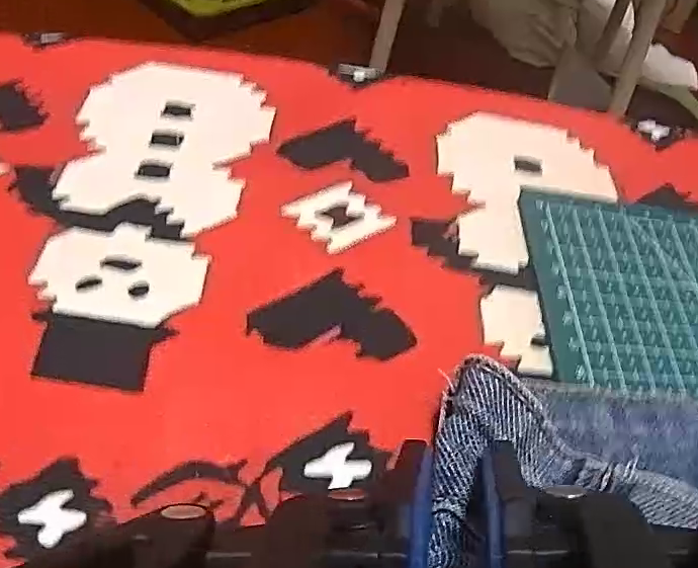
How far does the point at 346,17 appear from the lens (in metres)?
1.327

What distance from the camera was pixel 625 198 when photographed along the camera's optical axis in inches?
10.67

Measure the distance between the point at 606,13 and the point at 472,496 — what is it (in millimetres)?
1318

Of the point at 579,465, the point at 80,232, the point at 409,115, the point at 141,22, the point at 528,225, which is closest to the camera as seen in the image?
the point at 579,465

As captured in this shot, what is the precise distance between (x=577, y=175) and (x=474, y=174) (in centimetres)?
4.3

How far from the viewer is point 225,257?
21.7 centimetres

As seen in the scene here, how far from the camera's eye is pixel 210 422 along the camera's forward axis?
0.180m

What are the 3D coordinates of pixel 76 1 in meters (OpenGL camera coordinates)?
(-0.523, 0.518, -1.278)

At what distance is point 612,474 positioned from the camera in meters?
0.169

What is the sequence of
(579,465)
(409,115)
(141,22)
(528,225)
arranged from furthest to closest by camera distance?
(141,22), (409,115), (528,225), (579,465)

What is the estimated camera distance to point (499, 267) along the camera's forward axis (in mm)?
232

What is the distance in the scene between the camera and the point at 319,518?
9.9 cm

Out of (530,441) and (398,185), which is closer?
(530,441)

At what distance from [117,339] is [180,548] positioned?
0.374 feet

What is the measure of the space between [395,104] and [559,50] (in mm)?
1102

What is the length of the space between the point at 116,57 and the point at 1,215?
95 mm

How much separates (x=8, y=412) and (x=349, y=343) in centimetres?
9.2

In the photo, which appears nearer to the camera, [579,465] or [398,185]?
[579,465]

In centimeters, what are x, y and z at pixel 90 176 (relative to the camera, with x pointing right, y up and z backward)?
(-8.4, 3.4, -23.2)

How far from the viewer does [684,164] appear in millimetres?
295

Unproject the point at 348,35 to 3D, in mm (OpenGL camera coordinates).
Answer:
(-9, 436, -1285)

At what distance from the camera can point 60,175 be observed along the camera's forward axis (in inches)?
9.06
